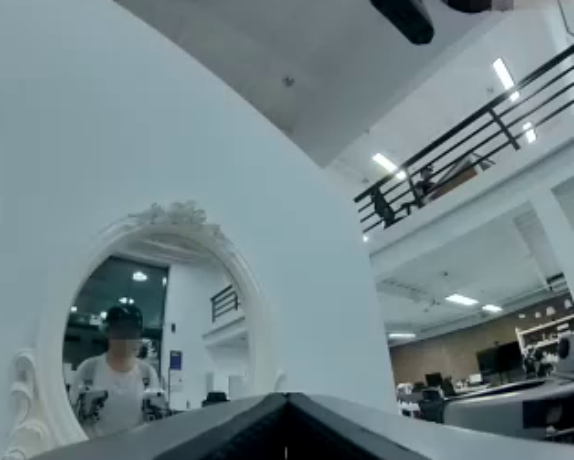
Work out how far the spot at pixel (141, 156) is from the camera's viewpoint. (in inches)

29.1 inches

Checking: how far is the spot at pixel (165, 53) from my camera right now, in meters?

1.079 meters

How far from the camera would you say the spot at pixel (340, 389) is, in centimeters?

73.9 centimeters

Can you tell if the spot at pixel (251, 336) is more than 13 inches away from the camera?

yes

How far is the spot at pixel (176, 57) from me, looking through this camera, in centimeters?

111.2 centimeters

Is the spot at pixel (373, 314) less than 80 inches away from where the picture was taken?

yes

